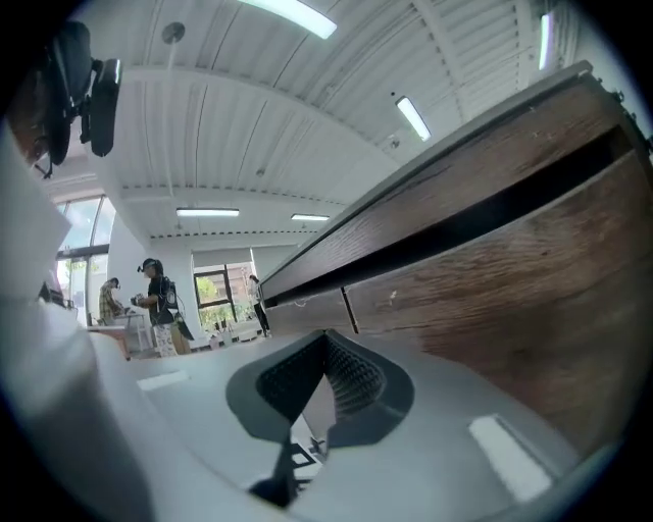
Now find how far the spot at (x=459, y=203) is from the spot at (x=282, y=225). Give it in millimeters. Around 4902 millimeters
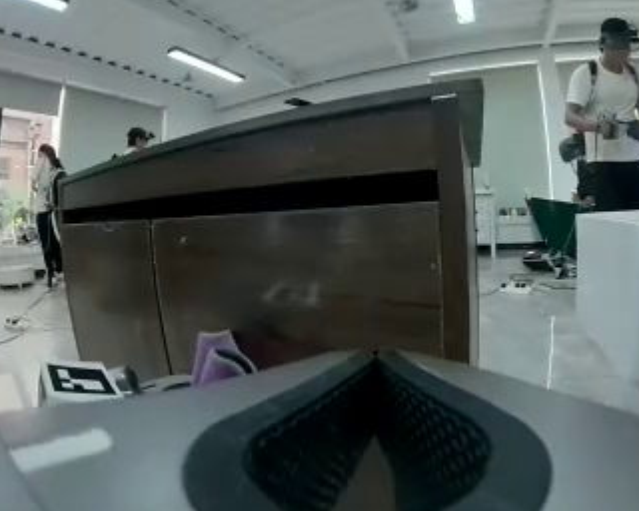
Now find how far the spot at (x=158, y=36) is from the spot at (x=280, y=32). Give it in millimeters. Around 1567 millimeters
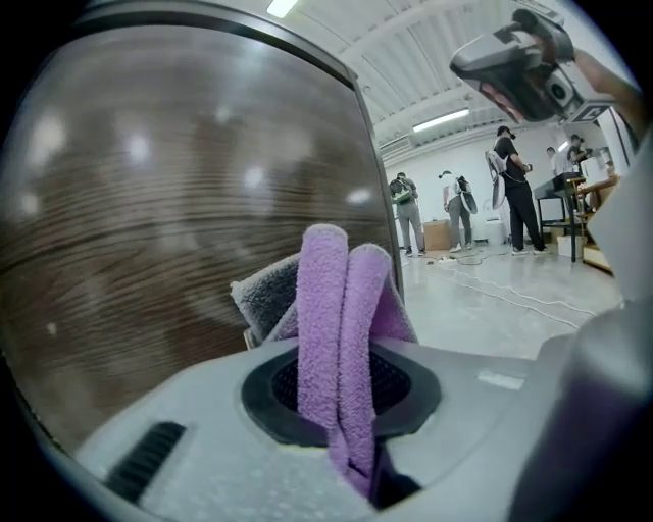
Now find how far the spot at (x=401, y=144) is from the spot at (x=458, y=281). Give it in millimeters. Around 3800 millimeters
